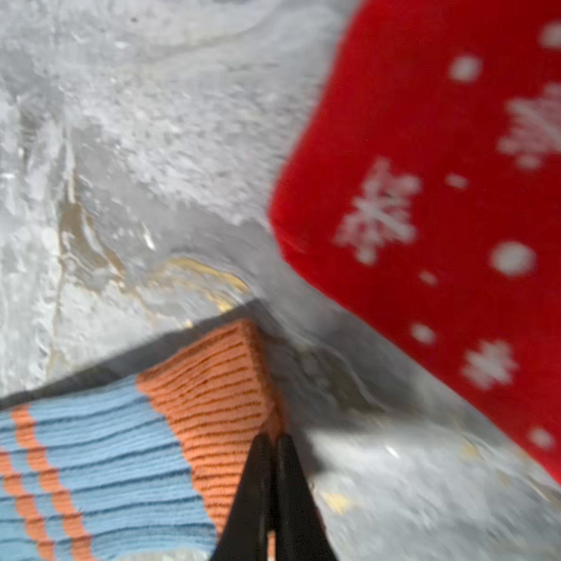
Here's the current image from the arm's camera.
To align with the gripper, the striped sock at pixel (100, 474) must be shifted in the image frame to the right.
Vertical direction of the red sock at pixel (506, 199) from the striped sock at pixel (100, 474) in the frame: up
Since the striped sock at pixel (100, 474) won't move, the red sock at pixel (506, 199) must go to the left in the image to meet it.
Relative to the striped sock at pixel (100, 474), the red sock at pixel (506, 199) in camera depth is closer.
